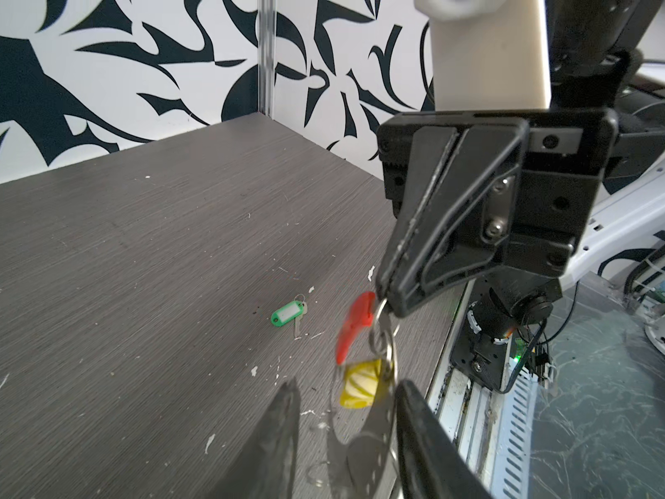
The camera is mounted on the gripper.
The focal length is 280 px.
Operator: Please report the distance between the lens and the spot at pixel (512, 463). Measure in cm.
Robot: 32.3 centimetres from the camera.
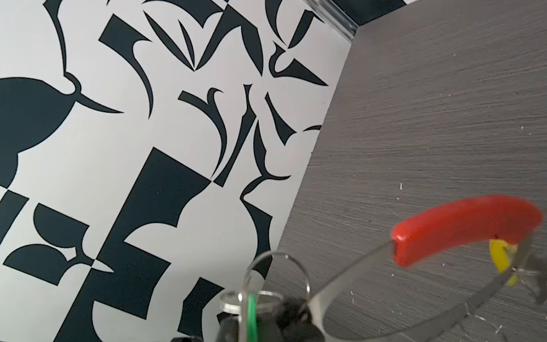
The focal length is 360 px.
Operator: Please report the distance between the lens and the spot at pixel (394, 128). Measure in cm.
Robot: 60.5 centimetres from the camera.
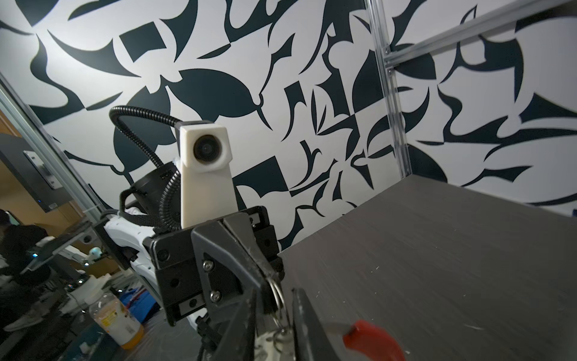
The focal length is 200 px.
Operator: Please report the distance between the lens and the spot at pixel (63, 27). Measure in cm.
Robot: 49.6 centimetres from the camera.
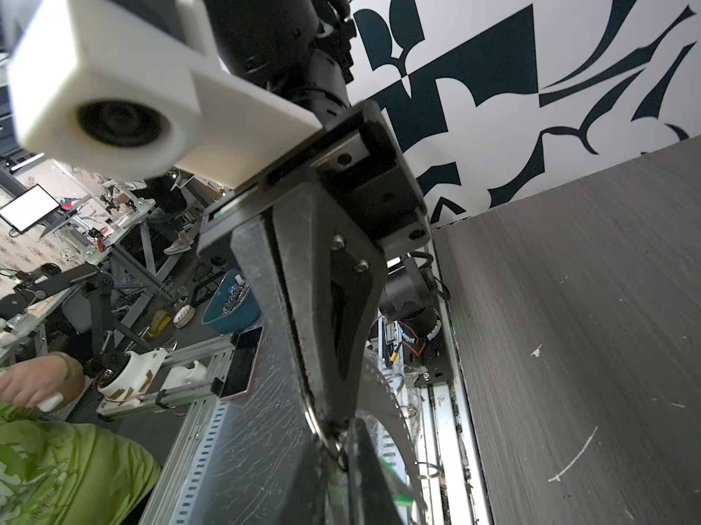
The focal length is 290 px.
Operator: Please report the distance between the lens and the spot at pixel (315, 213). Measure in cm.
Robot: 11.1 centimetres from the camera.
